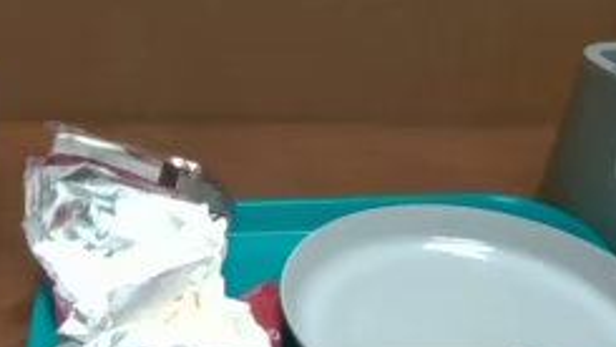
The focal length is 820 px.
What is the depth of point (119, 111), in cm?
62.2
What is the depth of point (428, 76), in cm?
61.7
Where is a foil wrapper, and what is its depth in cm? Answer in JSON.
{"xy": [129, 212], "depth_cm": 38.8}
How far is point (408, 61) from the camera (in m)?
0.610
